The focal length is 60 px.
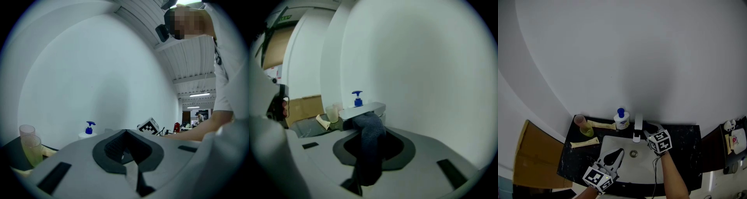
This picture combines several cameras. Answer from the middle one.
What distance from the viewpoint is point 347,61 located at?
1.259ft

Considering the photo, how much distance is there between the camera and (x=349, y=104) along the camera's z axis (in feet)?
1.453

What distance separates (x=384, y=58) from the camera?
17.2 cm

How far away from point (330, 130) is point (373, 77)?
34.2 cm

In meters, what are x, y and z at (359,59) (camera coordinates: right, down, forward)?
(-0.075, -0.199, 0.273)

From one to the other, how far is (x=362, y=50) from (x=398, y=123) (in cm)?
35.5

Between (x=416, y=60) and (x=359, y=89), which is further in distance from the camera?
(x=359, y=89)

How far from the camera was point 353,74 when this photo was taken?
0.333 metres

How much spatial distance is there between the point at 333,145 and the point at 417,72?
191 mm

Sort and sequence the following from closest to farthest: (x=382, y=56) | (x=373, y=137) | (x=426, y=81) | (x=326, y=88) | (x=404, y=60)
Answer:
1. (x=373, y=137)
2. (x=426, y=81)
3. (x=404, y=60)
4. (x=382, y=56)
5. (x=326, y=88)

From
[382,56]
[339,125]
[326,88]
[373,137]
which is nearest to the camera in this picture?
[373,137]

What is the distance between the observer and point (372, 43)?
193mm

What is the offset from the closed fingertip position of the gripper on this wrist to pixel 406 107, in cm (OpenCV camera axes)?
(9.7, -2.6, 4.4)

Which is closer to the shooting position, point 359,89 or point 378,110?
point 378,110

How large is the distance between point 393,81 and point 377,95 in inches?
3.34

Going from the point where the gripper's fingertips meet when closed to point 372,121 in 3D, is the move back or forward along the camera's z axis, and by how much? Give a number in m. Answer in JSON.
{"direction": "back", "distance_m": 0.031}

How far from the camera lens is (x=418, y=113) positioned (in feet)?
0.422

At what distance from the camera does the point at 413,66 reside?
118mm

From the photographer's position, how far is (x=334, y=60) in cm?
45.9

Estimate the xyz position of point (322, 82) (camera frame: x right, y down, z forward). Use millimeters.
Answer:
(-468, -138, 432)

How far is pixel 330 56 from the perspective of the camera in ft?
1.387

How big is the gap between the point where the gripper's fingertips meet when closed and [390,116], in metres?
0.109

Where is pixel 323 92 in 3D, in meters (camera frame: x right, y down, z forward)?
(-0.470, -0.049, 0.447)

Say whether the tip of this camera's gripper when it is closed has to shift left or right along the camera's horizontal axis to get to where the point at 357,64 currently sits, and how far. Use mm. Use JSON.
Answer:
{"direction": "left", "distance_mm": 82}

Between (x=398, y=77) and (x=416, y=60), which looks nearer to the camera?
(x=416, y=60)

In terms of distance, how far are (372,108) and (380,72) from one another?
0.132 m
